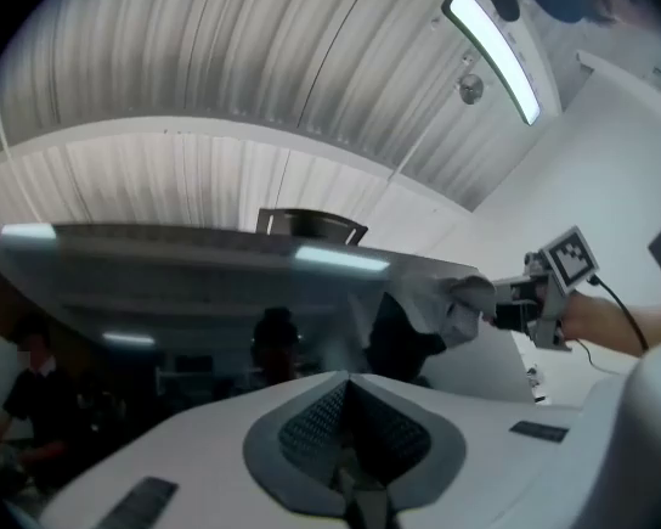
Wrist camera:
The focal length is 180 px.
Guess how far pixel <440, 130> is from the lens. 1.338 m
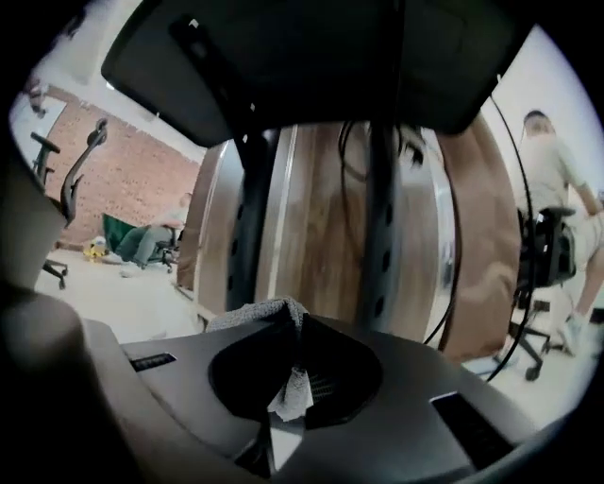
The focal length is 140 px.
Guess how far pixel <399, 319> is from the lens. 0.224 m
